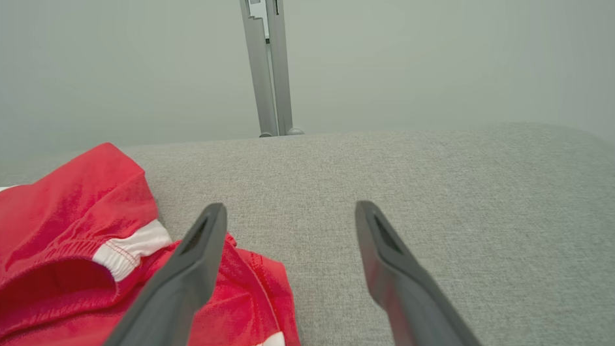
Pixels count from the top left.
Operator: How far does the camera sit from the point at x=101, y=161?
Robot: Approximately 27.3 centimetres.
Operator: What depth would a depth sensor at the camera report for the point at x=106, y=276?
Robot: Approximately 18.5 centimetres.
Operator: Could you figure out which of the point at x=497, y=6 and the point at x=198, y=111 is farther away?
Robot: The point at x=198, y=111.
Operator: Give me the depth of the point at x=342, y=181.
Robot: Approximately 30.8 centimetres.
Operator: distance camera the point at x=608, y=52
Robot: Approximately 63.3 centimetres.
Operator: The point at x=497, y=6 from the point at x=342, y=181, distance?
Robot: Approximately 51.4 centimetres.
